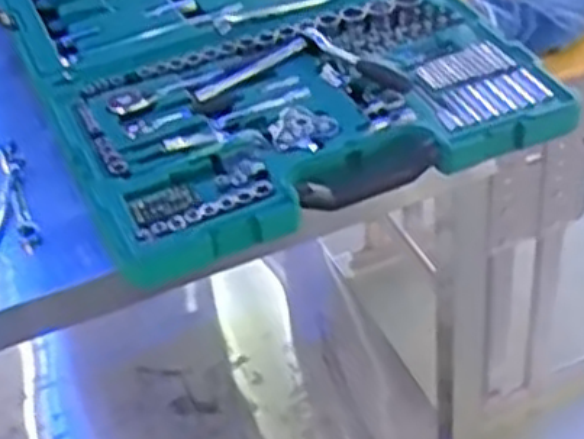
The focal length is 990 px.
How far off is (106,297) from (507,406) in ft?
2.926

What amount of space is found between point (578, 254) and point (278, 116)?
107.6 centimetres

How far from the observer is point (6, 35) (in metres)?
1.366

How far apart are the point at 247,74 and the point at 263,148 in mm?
165

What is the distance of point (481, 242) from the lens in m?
1.450

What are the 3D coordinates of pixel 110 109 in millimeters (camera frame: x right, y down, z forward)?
(-211, -129, 1160)

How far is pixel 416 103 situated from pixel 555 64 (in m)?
0.270

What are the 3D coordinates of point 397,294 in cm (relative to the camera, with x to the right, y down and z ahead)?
(21.8, 15.4, 203.1)

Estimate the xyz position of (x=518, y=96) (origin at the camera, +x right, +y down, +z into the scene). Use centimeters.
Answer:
(25.3, -13.8, 109.7)

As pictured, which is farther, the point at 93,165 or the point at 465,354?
the point at 465,354

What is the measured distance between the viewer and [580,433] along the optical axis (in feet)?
5.603

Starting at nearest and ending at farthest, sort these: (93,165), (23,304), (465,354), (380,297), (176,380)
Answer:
(23,304) < (93,165) < (465,354) < (176,380) < (380,297)

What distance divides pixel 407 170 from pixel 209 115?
0.809ft

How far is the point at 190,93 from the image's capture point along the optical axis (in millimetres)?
1178

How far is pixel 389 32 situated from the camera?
125.4 centimetres

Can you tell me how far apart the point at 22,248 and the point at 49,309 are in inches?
3.80

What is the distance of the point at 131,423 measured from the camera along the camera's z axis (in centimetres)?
168.5

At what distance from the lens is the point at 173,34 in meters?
1.347

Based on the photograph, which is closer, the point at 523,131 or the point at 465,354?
the point at 523,131

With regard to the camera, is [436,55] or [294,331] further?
[294,331]

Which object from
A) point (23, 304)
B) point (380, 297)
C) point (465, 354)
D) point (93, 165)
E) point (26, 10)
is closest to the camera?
point (23, 304)

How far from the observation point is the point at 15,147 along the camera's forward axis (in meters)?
1.216

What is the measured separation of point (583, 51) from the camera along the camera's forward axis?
127.1 centimetres
